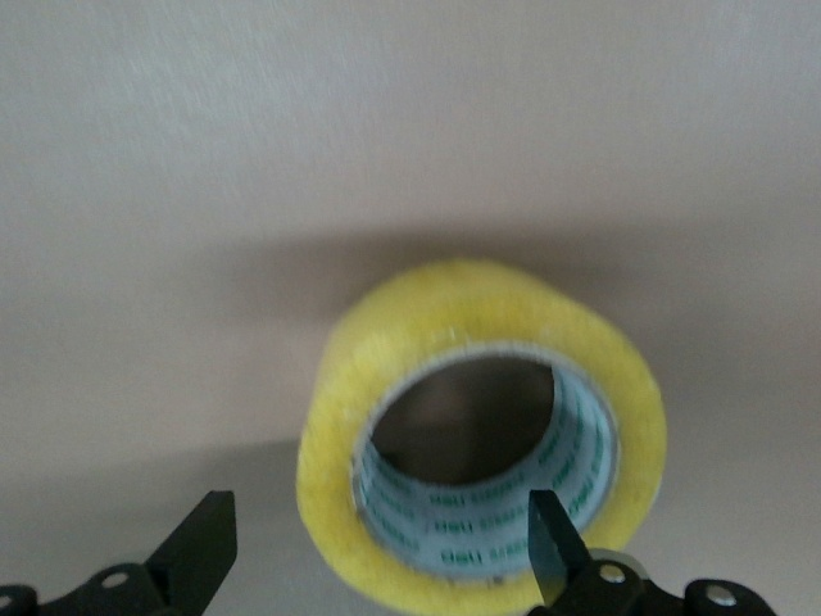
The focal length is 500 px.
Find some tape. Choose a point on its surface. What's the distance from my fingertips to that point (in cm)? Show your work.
Where the fingertips would meet: pixel (383, 501), depth ≈ 16.4 cm
Tape: pixel (481, 438), depth ≈ 19.1 cm
Ahead = object depth - fingertip depth = 19.1 - 16.4 = 2.7 cm
Right of the fingertips ≈ 3.6 cm
Down from the fingertips ≈ -1.4 cm
Straight-line distance = √(ahead² + right² + down²) = √(2.7² + 3.6² + (-1.4)²) = 4.7 cm
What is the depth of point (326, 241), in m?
0.157
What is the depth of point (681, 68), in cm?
15.8
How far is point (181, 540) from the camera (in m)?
0.119
